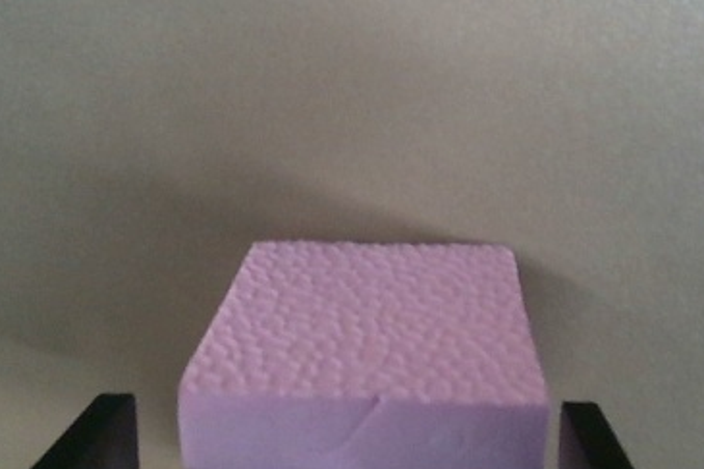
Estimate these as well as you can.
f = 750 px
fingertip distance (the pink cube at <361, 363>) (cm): 5
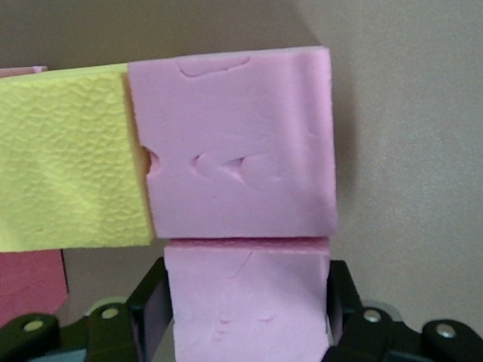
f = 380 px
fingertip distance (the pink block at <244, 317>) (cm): 3
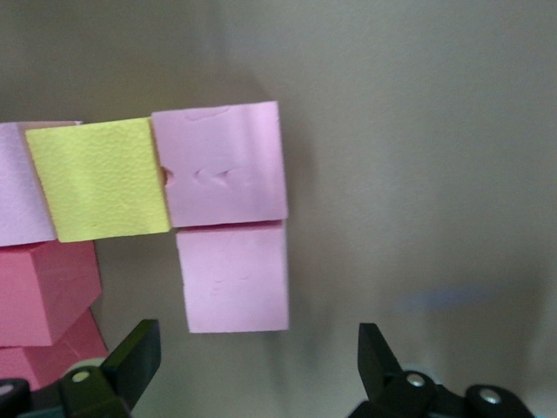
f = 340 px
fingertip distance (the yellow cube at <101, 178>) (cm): 11
